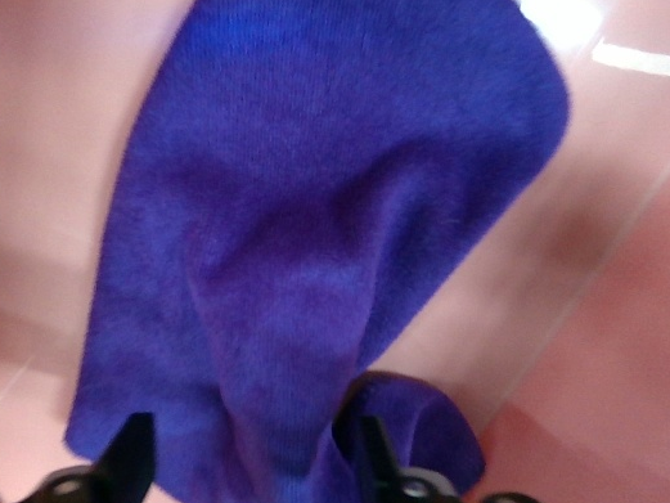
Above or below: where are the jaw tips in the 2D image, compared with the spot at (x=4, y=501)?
above

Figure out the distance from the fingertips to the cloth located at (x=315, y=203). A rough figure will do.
3 inches

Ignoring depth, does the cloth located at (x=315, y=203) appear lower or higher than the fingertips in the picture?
higher

